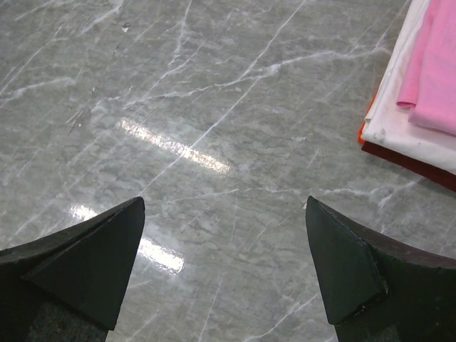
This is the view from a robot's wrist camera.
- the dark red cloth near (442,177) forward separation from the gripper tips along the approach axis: 106 millimeters.
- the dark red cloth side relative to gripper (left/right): Right.
